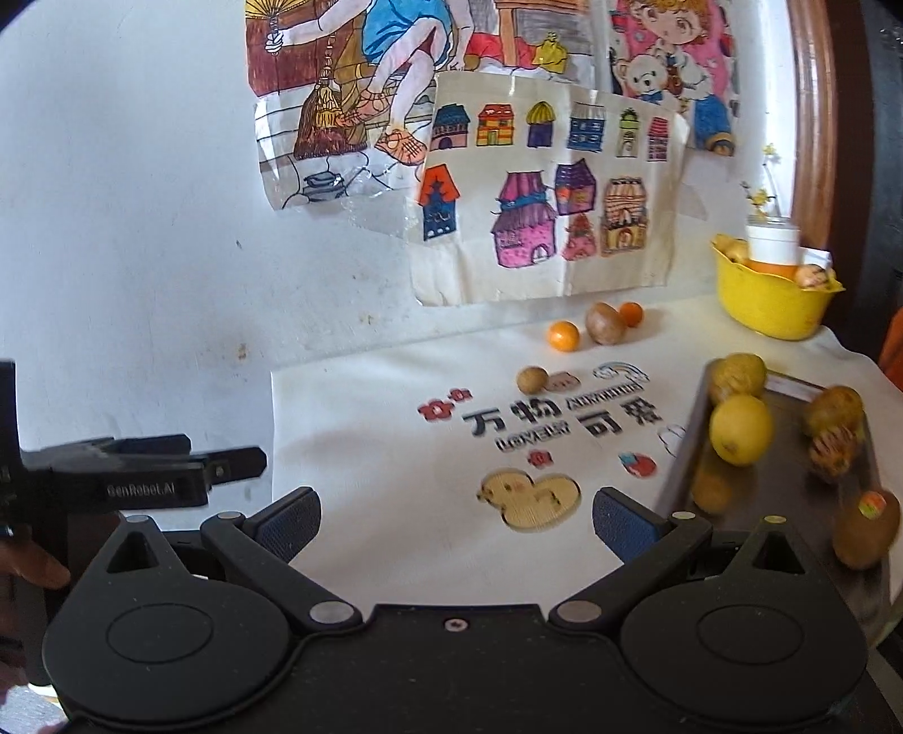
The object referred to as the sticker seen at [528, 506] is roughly 7.1 centimeters long.
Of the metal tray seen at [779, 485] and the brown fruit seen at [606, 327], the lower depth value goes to the metal tray.
